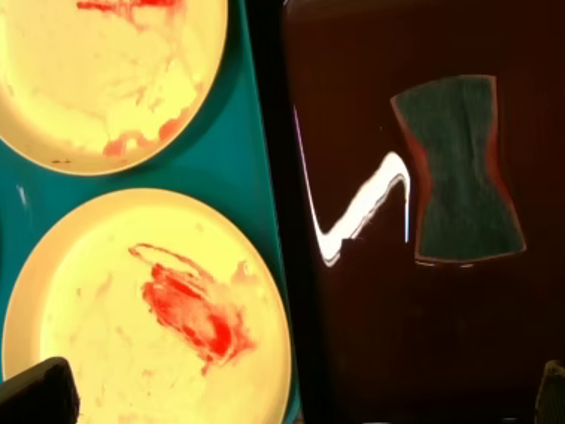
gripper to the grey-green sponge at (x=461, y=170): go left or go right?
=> right
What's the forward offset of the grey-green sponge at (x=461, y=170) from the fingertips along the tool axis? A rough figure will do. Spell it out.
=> one hundred seventy-two millimetres
